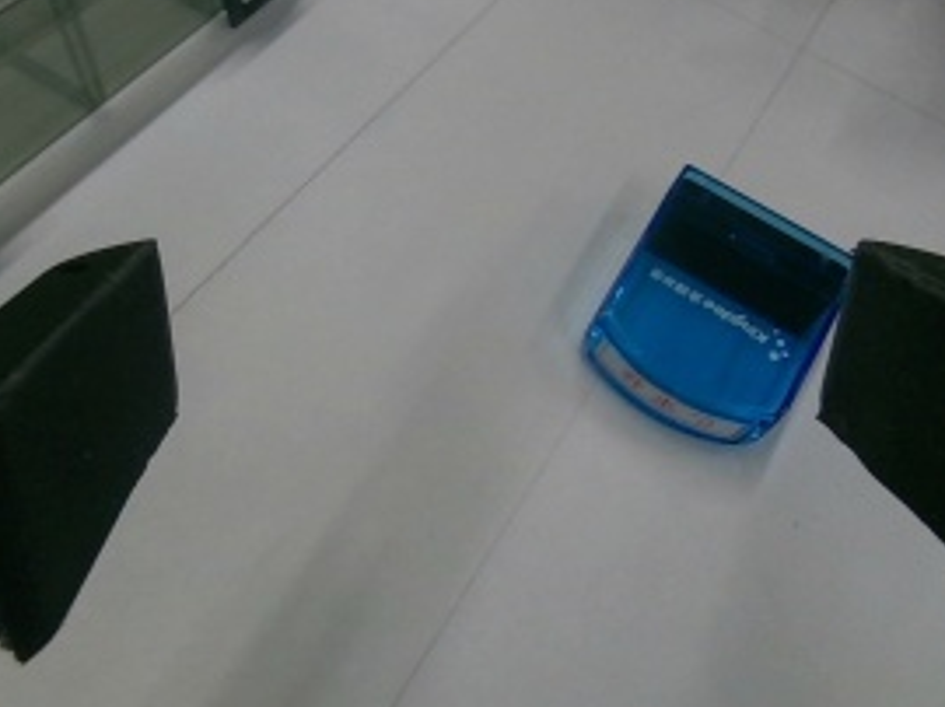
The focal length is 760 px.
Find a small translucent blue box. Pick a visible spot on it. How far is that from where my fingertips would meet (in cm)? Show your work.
Where the fingertips would meet: at (485, 310), depth: about 10.8 cm
Small translucent blue box: at (715, 313), depth: about 17.7 cm
Ahead = object depth - fingertip depth = 17.7 - 10.8 = 6.9 cm
Right of the fingertips: about 5.7 cm
Down from the fingertips: about -0.2 cm
Total distance = sqrt(ahead^2 + right^2 + down^2) = sqrt(6.9^2 + 5.7^2 + (-0.2)^2) = 9.0 cm
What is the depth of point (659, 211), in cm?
18.9
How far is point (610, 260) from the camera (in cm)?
20.6
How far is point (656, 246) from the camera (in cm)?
18.4
